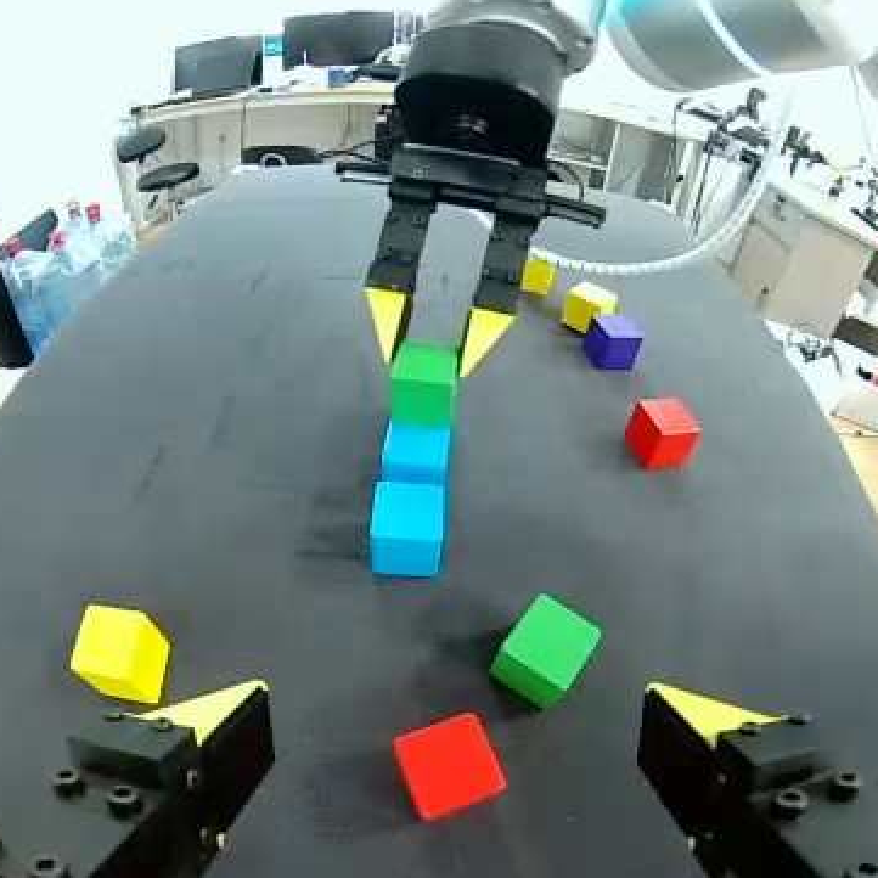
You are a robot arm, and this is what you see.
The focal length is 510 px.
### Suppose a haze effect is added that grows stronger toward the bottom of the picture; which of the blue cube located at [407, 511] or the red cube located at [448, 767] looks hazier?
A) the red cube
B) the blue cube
A)

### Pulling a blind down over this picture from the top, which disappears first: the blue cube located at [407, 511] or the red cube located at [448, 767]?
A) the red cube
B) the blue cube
B)

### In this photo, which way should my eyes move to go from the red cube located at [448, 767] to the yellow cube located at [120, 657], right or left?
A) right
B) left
B)

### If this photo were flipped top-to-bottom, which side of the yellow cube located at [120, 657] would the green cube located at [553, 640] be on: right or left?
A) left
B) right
B)

